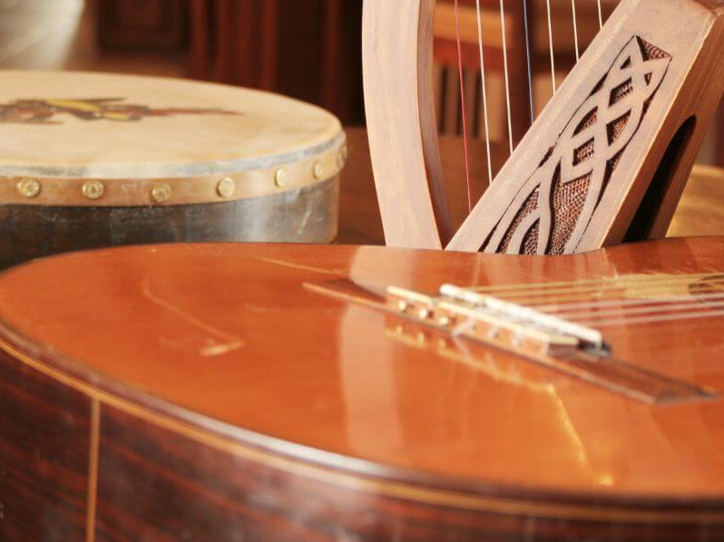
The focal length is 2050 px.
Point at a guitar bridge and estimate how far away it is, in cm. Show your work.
Location: (513, 335)
Endpoints: (305, 285), (714, 397)
Span in pixels = sqrt((714 - 305)^2 + (397 - 285)^2) = 424 px
Physical span ≈ 16.5 cm
Depth = focal length * physical span / span in pixels = 2050 * 16.5 / 424 = 79.8 cm
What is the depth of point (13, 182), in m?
1.145
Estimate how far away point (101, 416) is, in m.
0.737
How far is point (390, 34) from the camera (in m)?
1.041
